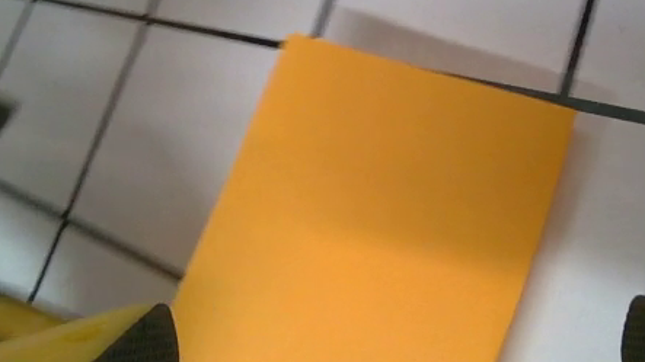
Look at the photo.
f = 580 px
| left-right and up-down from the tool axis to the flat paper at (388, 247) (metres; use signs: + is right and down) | [-0.002, 0.042] |
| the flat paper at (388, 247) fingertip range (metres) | 0.086 |
